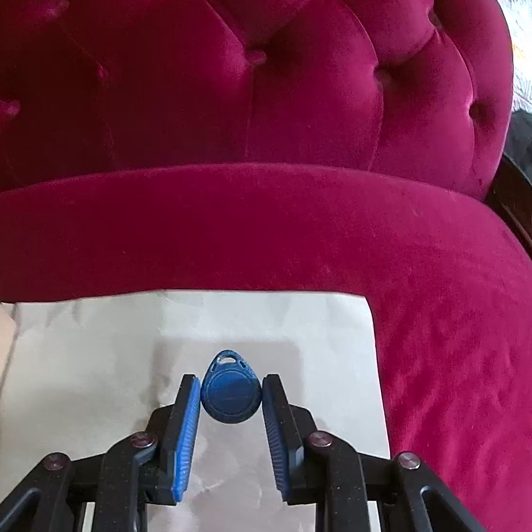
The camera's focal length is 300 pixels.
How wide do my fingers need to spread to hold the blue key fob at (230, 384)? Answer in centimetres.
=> 2.8 cm
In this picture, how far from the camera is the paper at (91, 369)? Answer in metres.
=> 0.177 m, roughly.
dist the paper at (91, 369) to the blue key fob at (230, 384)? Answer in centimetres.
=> About 10.7 cm, straight-line.
